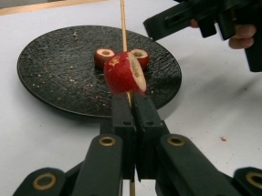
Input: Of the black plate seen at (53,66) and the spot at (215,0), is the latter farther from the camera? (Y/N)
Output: N
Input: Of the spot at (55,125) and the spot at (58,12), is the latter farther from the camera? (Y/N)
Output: Y
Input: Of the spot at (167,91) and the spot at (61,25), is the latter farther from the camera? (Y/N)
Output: Y
